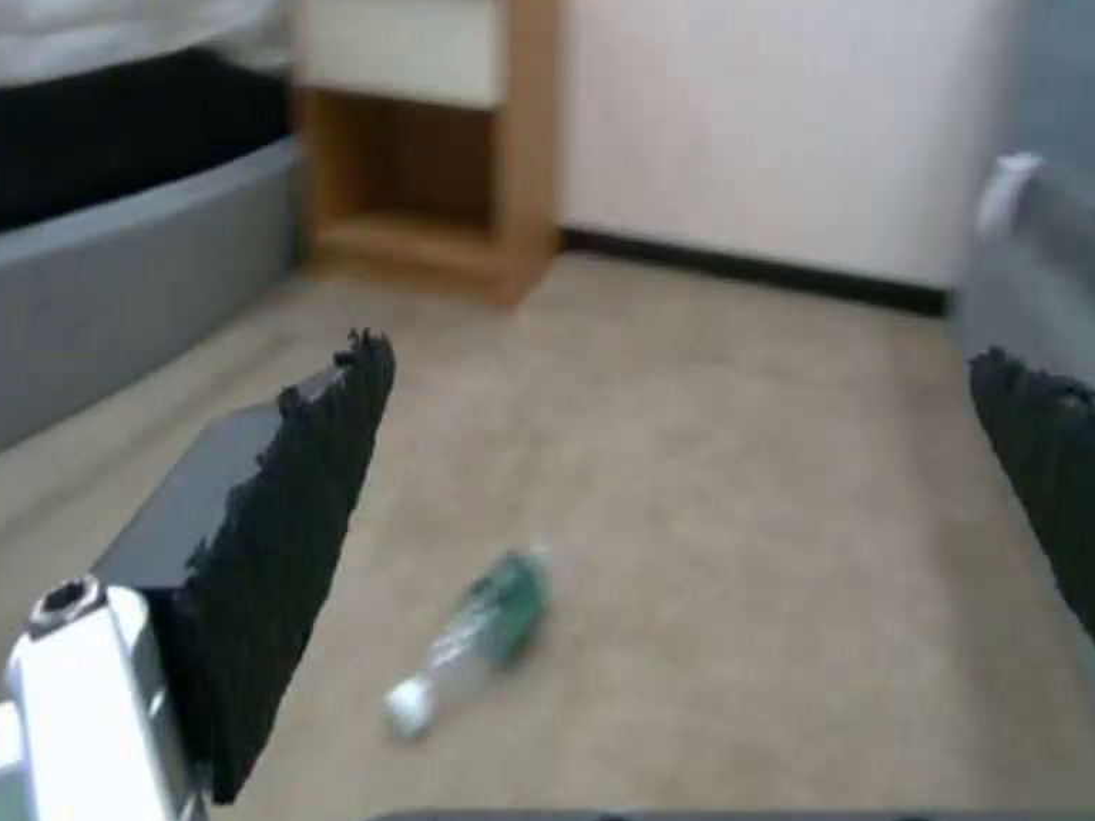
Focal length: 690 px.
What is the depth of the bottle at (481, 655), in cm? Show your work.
Physical size ~ 6.2 cm
Edges: (445, 628), (502, 671)
Size in the image = sqrt((502 - 445)**2 + (671 - 628)**2) = 71 px
Depth = focal length * physical size / size in the image = 690 * 6.2 / 71 = 60.3 cm
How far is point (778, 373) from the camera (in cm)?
113.8
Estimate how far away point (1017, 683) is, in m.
0.661
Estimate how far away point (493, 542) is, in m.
0.761
